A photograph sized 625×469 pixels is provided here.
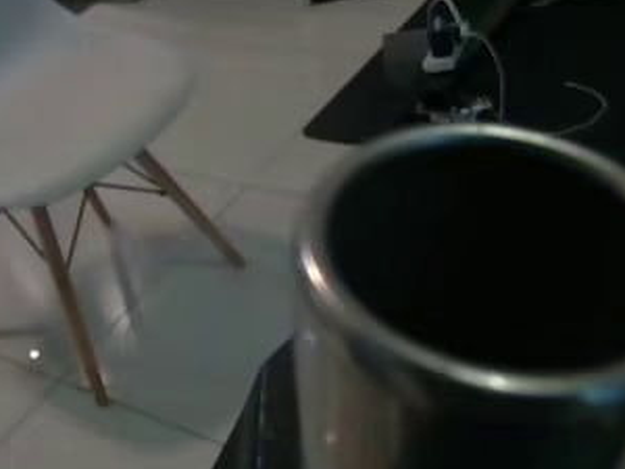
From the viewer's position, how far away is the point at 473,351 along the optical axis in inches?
3.03

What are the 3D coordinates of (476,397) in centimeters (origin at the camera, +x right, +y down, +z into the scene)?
(1.1, 1.1, 5.3)

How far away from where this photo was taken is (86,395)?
1.02 m

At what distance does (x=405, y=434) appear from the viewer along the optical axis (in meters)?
0.06

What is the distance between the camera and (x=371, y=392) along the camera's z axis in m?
0.06

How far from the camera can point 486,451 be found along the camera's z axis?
55 millimetres

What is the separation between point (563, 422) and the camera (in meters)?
0.05

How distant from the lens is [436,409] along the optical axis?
0.06 metres

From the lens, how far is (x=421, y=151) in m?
0.07

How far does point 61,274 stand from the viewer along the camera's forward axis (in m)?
1.00

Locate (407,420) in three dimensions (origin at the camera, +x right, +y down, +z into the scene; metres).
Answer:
(0.007, 0.013, 0.056)
